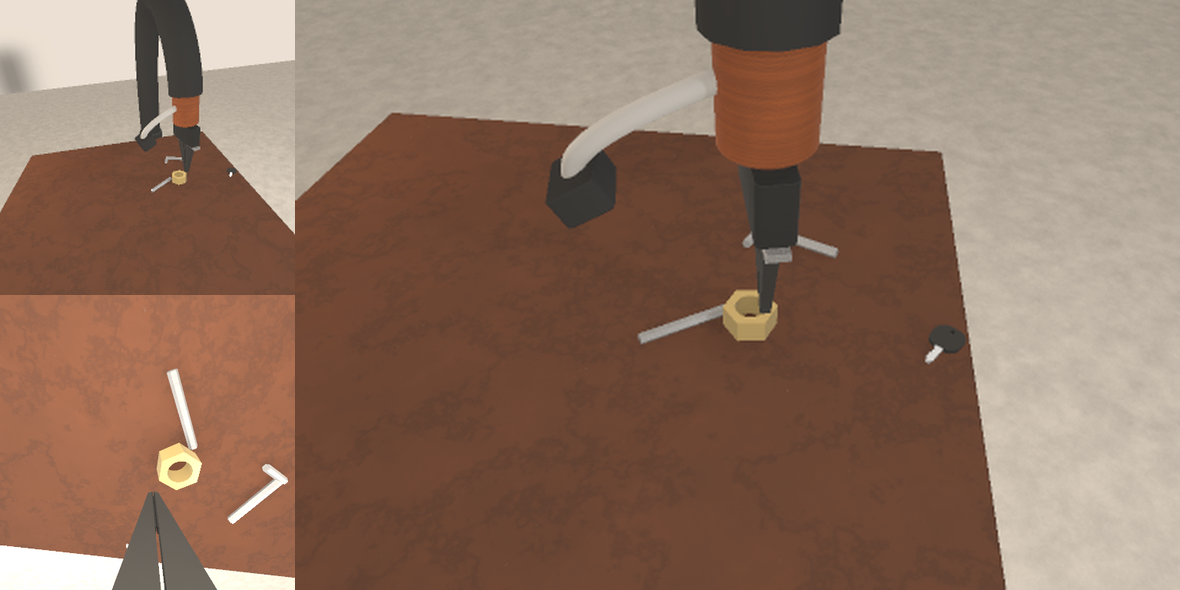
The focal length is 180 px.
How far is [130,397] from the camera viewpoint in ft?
0.518

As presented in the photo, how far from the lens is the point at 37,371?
143 millimetres

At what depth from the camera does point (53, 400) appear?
0.154 metres

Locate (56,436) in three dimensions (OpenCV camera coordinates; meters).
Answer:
(-0.089, -0.006, 0.169)

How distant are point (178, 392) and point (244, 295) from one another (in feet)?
0.270

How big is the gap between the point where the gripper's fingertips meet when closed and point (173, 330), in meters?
0.135

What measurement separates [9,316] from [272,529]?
37.0 centimetres

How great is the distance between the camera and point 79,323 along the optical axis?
0.131 meters

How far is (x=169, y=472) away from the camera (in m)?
0.191

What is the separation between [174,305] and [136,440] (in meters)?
0.113

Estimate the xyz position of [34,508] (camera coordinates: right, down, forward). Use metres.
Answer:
(-0.135, 0.078, 0.205)

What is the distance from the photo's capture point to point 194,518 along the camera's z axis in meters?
0.232

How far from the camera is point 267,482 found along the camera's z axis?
0.213m

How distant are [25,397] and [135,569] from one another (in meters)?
0.157

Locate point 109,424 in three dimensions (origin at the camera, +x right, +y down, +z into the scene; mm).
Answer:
(-37, -17, 167)

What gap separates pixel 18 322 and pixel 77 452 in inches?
4.49

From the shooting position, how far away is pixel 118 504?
21.2cm

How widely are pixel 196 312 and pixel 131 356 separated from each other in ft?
0.190

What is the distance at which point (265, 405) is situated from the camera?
6.74 inches
